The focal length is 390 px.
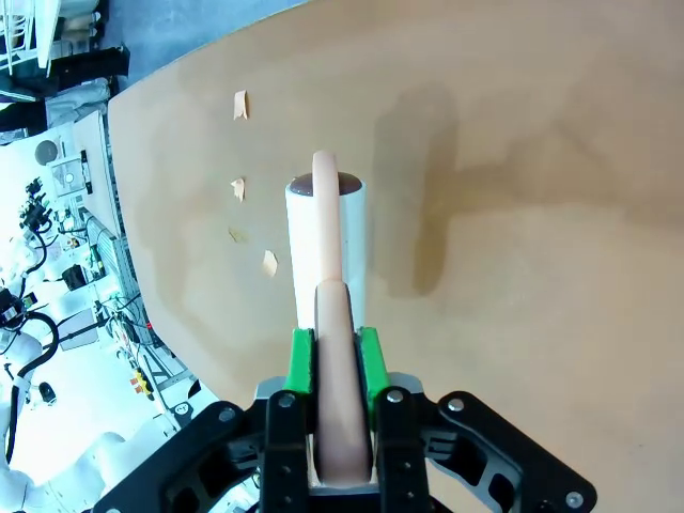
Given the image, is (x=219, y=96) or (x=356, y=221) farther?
(x=219, y=96)

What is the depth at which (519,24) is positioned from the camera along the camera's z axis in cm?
15.8

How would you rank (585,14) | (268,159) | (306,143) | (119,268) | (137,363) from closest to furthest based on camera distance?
(585,14), (306,143), (268,159), (119,268), (137,363)

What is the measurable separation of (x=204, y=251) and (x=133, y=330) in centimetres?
159.3

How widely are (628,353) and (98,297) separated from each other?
2.000 meters

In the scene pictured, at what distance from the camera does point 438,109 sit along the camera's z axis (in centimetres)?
21.0

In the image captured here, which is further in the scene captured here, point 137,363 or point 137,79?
point 137,79

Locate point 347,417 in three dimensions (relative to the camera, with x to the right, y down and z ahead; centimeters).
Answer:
(0.1, 4.9, 11.9)

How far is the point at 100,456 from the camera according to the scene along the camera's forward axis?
720 millimetres

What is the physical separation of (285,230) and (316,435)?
257mm

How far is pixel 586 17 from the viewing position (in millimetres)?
132

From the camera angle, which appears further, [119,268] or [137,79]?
[137,79]

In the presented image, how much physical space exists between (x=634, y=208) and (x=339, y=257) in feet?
0.477

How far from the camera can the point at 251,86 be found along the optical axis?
12.90 inches

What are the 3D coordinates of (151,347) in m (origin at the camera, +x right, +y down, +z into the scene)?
(-1.022, 0.442, 1.863)

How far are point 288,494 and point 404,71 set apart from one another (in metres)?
0.227

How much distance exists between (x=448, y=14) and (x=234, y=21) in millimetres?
1962

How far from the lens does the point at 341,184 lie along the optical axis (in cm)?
18.3

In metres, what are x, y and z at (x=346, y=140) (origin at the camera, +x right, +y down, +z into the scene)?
(0.003, -0.089, 0.269)

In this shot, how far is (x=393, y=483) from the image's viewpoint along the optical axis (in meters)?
0.081

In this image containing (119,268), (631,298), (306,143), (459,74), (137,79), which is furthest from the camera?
(137,79)

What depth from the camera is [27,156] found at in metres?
2.821

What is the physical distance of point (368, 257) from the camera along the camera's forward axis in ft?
0.949
